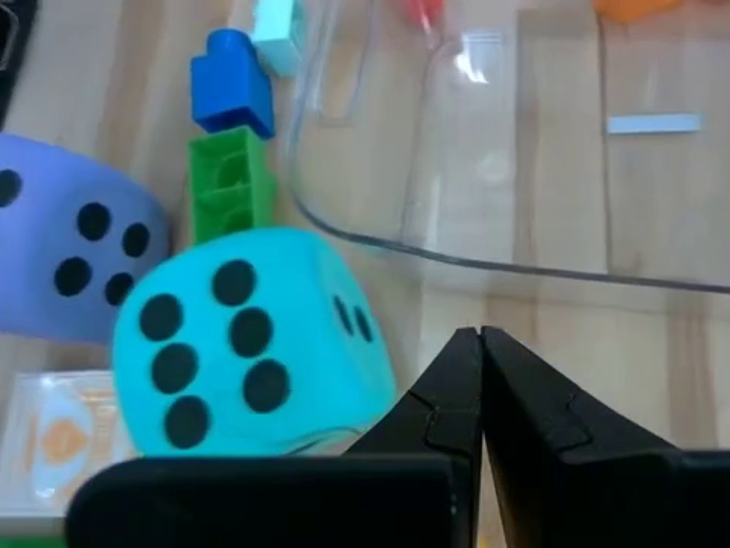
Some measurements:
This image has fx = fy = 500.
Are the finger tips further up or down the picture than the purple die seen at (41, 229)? down
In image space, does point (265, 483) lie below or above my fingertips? below
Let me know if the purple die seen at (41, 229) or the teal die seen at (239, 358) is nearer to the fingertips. teal die
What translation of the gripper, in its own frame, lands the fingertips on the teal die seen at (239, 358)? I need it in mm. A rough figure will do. left 78, down 29, forward 48
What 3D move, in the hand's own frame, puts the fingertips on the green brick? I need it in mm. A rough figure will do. left 113, up 12, forward 147
